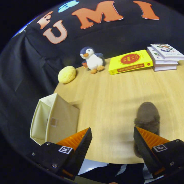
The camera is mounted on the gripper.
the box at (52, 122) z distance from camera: 0.268 meters.
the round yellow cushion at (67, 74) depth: 0.664 meters.
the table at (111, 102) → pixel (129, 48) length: 0.583 meters.
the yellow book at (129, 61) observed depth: 0.433 meters.
